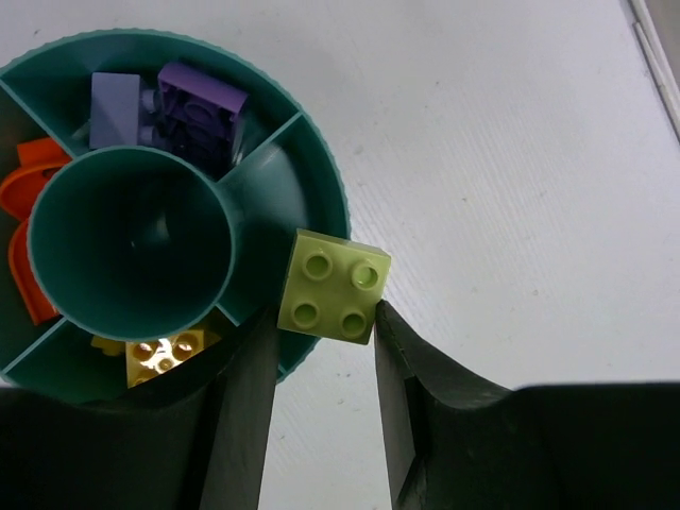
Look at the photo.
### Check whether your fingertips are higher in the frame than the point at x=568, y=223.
no

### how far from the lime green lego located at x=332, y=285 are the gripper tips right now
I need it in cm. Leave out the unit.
1.8

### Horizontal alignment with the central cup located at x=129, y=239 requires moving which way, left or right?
left

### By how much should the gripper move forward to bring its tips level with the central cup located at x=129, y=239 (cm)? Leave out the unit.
5.7

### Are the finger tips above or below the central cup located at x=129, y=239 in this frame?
below

